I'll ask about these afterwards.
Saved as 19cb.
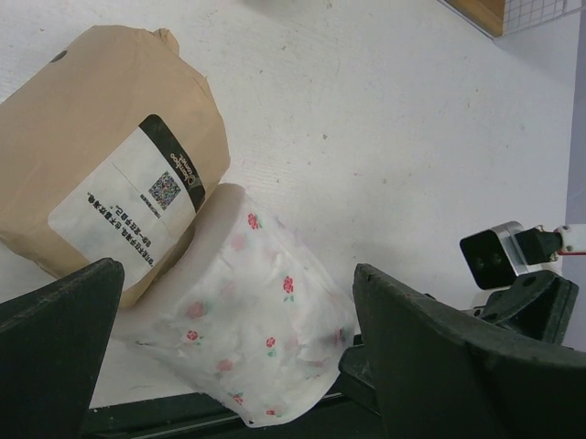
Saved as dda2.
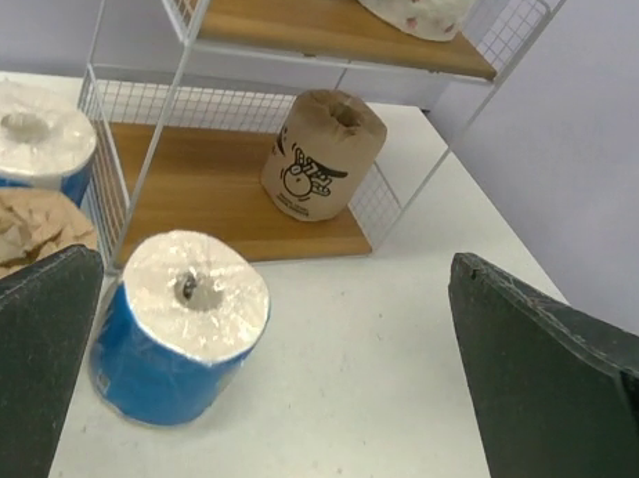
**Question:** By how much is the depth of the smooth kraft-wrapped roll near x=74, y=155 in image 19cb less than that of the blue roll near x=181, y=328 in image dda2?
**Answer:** 23.4 cm.

